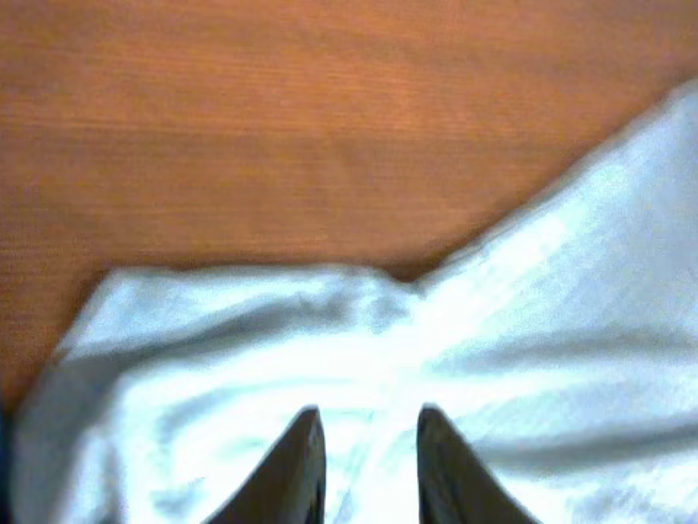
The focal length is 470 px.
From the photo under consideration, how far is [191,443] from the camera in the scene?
20.2 centimetres

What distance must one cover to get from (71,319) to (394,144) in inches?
6.11

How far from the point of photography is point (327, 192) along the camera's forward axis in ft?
0.70

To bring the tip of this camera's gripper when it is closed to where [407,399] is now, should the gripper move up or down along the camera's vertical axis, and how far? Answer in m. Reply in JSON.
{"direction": "down", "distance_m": 0.032}

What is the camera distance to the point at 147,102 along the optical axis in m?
0.20

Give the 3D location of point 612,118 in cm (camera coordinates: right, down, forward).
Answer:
(14.5, -7.9, 25.0)

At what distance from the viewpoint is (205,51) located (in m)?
0.20

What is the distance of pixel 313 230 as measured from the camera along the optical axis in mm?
213

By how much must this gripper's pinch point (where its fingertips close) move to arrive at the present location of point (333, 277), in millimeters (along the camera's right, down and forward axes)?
(-11, -27, 121)

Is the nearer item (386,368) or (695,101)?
(386,368)

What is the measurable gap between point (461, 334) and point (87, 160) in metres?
0.18

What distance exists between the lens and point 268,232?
20.9 centimetres

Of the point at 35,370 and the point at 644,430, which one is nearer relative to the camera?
the point at 35,370

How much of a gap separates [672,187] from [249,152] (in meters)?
0.24

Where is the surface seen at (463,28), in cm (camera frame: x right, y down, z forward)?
(5.7, -11.5, 23.0)

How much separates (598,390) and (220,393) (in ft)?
0.64

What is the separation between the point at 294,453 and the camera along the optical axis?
7.3 centimetres

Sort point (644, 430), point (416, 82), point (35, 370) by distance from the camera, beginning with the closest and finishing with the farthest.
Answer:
1. point (35, 370)
2. point (416, 82)
3. point (644, 430)

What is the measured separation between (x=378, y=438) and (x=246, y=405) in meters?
0.06

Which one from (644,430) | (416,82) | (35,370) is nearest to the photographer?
(35,370)

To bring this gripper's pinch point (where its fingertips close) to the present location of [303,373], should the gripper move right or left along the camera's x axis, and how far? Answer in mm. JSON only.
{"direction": "left", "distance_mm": 25}

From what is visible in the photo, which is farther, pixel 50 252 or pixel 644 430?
pixel 644 430

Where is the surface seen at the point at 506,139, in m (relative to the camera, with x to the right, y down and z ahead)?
(0.080, -0.062, 0.235)

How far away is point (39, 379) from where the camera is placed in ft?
0.62

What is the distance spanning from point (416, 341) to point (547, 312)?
0.243ft

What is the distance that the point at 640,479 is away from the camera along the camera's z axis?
256 millimetres

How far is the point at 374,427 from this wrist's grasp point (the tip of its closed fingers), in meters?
0.13
